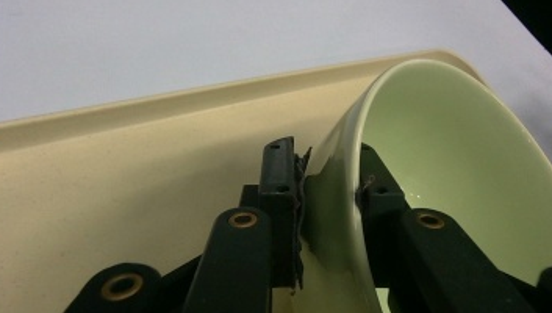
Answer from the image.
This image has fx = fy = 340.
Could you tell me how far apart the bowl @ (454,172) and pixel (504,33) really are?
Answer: around 328 millimetres
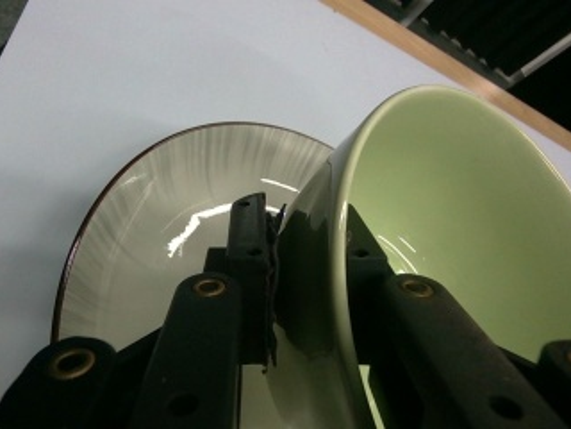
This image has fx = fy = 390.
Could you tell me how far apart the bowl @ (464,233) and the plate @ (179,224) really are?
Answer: around 130 millimetres
